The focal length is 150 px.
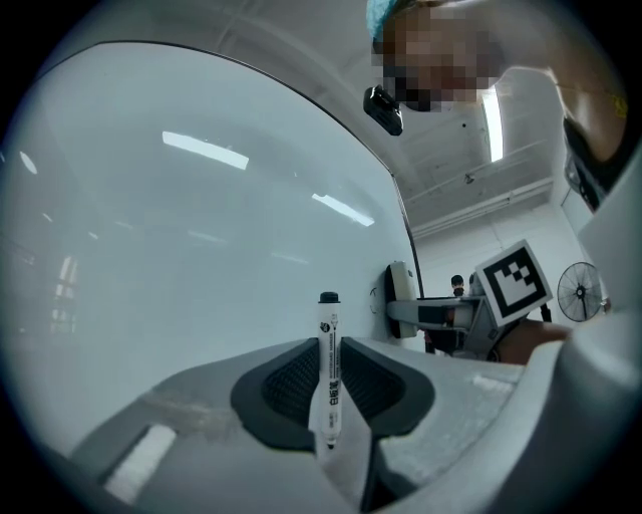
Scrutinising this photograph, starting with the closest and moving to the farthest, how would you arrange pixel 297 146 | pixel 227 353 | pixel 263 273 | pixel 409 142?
pixel 227 353 → pixel 263 273 → pixel 297 146 → pixel 409 142

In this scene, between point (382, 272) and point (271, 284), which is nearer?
point (271, 284)

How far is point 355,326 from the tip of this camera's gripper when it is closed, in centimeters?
7.9

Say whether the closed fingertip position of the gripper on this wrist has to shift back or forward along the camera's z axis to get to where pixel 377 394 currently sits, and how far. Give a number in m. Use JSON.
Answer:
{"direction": "back", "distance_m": 0.053}

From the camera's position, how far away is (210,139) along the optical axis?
4.82 inches

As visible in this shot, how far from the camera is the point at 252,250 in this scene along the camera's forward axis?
125mm

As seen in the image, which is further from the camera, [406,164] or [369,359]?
[406,164]

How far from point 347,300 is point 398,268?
10.4 cm

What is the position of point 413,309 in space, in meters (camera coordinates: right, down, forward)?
(0.116, 0.066, 0.171)

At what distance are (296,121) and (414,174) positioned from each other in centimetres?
322.8

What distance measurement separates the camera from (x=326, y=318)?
98 millimetres

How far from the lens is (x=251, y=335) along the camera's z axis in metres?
0.104

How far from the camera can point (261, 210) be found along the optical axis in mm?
141

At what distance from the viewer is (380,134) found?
6.549 feet

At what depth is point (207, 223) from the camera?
106 mm

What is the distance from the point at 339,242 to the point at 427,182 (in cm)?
352.2

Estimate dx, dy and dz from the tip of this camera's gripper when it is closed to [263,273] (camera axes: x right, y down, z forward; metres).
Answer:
(-0.059, -0.040, 0.015)

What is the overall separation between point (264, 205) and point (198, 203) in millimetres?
63

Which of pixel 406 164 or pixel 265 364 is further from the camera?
pixel 406 164

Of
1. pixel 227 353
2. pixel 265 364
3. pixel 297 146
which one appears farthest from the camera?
pixel 297 146

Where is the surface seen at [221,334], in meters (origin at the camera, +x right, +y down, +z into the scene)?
(-0.074, 0.056, 0.091)

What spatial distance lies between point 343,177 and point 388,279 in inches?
8.06

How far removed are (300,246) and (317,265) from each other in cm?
2.8

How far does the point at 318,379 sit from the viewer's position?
95mm

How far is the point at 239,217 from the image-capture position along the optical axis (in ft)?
0.412

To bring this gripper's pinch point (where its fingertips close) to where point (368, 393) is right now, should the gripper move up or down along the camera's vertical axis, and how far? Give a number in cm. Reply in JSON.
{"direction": "down", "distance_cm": 2.1}

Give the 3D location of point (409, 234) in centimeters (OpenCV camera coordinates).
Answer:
(26.0, -7.0, 41.5)
